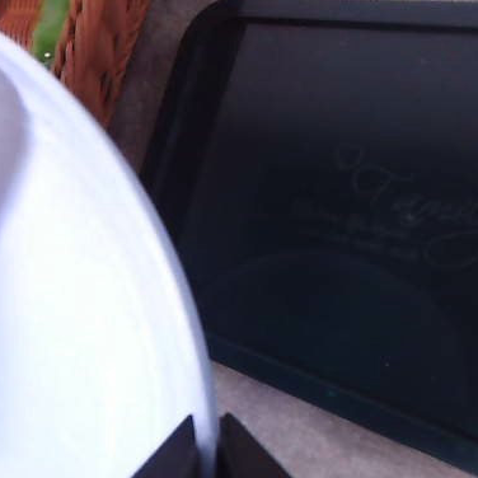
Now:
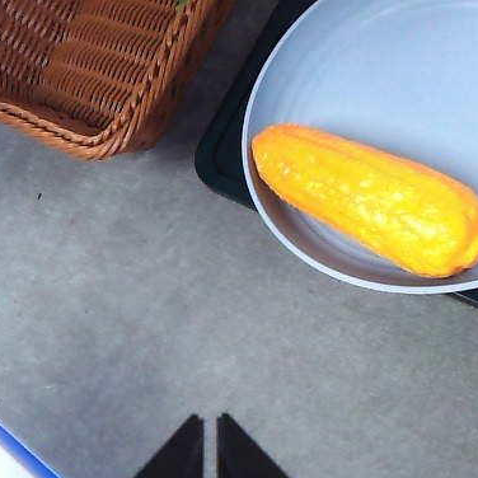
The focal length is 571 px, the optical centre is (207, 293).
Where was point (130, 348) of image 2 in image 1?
out of view
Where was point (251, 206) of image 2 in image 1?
hidden
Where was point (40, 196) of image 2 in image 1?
out of view
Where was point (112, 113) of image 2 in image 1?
hidden
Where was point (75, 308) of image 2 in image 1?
out of view
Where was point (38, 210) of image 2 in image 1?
out of view
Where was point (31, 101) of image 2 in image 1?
out of view
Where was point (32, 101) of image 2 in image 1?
out of view
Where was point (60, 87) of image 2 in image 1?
out of view
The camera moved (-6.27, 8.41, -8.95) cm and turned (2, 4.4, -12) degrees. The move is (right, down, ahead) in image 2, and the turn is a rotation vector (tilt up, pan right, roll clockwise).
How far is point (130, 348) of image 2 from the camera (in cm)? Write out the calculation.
Same point in image 1: out of view, so can't triangulate
Depth by eye ≈ 36.2 cm
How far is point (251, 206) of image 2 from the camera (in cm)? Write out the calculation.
Same point in image 1: hidden, so can't triangulate
Depth by eye ≈ 35.0 cm
